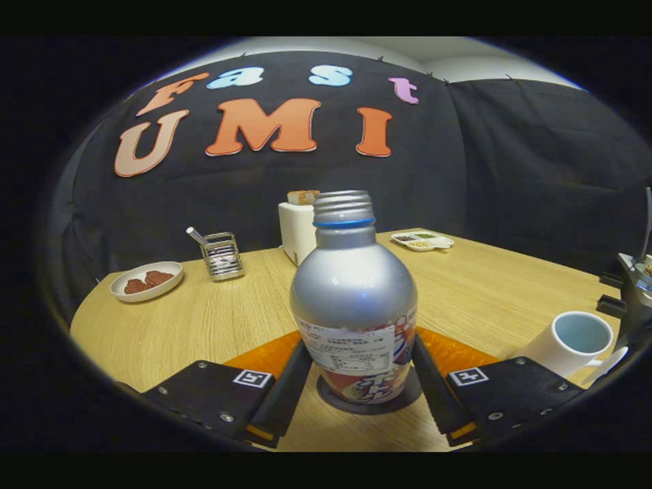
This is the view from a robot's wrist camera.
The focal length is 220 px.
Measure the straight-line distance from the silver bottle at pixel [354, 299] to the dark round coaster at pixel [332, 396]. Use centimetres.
It comes to 11.2 cm.

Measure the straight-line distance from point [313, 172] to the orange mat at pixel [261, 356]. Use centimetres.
It comes to 54.2 cm.

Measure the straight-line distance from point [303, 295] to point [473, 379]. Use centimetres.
It comes to 8.6 cm.

